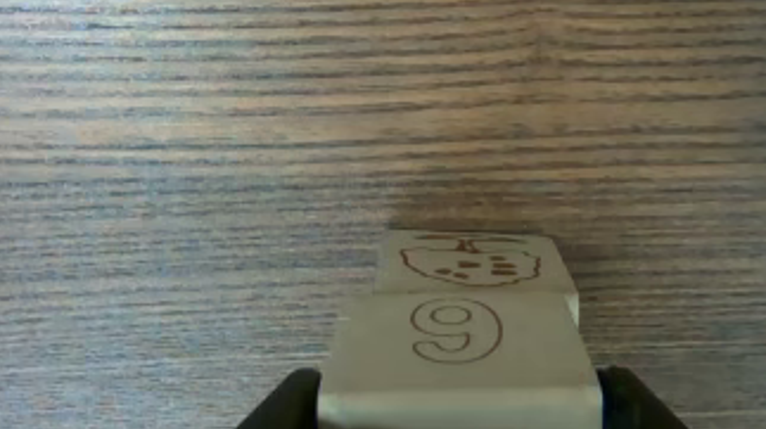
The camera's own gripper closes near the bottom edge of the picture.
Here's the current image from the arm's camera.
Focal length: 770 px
1. I need the distance from the fingertips to the cream cube near (461, 418).
1.6 centimeters
